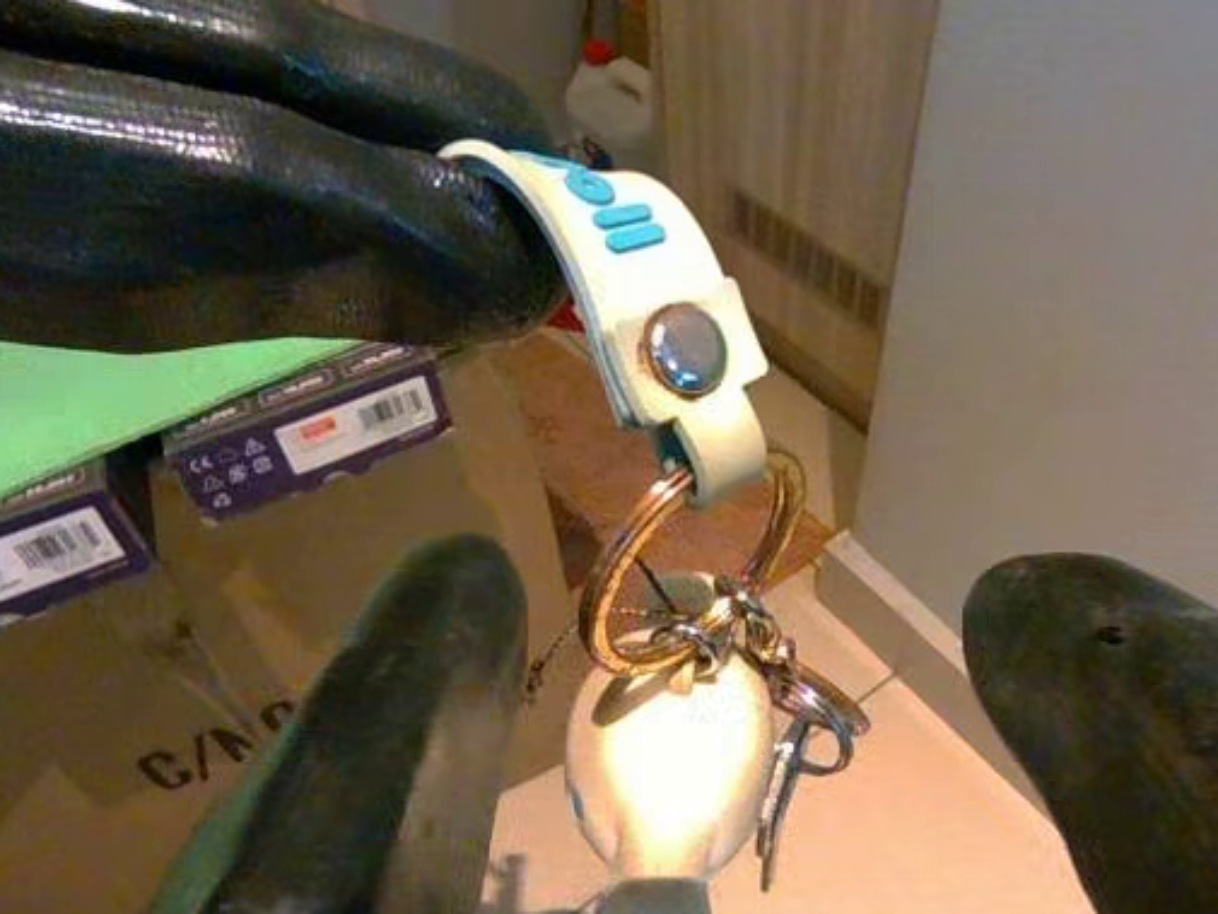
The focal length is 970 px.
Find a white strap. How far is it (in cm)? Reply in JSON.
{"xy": [635, 288], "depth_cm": 8.4}
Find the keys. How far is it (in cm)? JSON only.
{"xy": [695, 746], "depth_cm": 12.0}
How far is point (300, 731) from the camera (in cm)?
6.6
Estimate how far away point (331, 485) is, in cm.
54.0
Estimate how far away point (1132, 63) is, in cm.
47.8
